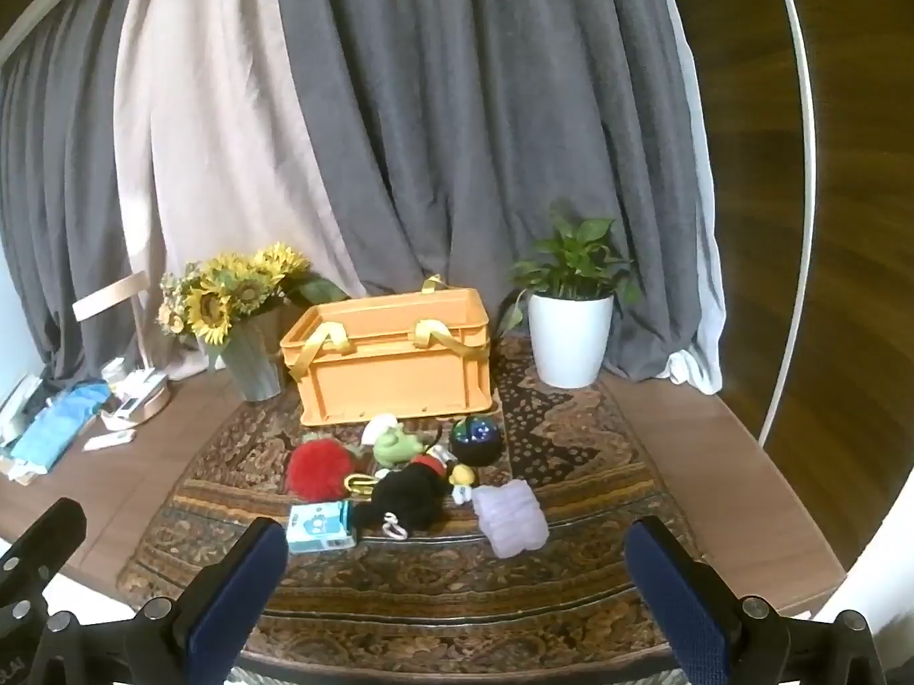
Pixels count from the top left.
- If you wanted to hide one of these under the other, which would go underneath, the white plant pot at [570, 332] or the dark ball?
A: the white plant pot
B: the dark ball
- B
- Which would need a smaller patch of clear table to be put down, the dark ball or the white plant pot at [570, 332]?
A: the dark ball
B: the white plant pot
- A
